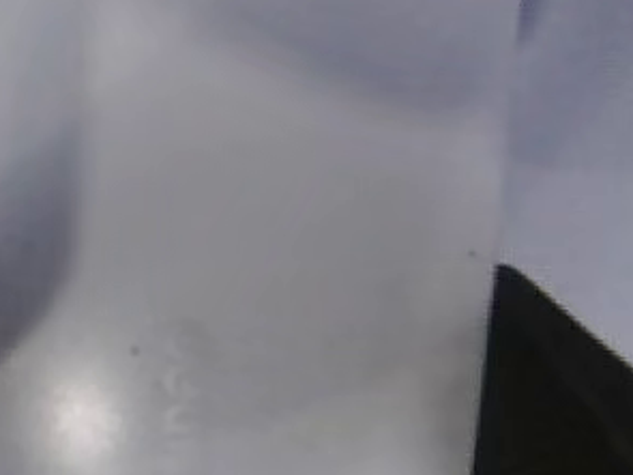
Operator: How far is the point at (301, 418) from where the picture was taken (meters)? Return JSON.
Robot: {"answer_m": 0.119}
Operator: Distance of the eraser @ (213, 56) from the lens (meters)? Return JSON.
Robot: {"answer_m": 0.100}
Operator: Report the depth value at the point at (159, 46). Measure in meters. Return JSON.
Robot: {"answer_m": 0.099}
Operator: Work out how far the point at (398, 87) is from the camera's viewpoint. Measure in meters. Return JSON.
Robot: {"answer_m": 0.104}
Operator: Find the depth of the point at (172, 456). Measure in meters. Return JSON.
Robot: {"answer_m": 0.119}
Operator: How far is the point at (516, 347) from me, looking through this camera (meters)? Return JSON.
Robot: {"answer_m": 0.100}
